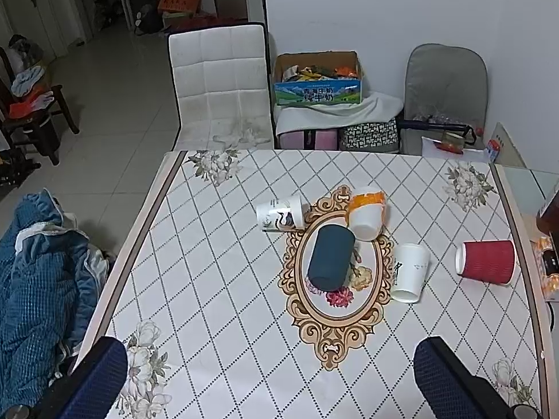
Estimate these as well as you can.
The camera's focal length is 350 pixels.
(1) Answer true or false: the red ribbed cup at pixel (486,262) is to the left of the orange-and-white cup at pixel (366,214).
Solution: false
(2) Horizontally speaking, is the dark blue cup at pixel (328,258) between the red ribbed cup at pixel (486,262) and the left edge of the image?
Solution: yes
(3) Splitting the image down the middle, would the left piece hold less or more of the orange-and-white cup at pixel (366,214) than the right piece?
Solution: less
(4) In the image, which direction should the dark blue cup at pixel (328,258) be nudged to increase its distance from the white chair at pixel (220,82), right or left?
Solution: right
(5) Would sliding the printed white cup at pixel (281,214) leftward in the image start closing the horizontal gap to the grey chair at pixel (443,87)?
Solution: no
(6) Is the grey chair at pixel (443,87) more or less of a hazard to an arm working on the left side of the view than to one on the right?
Solution: less
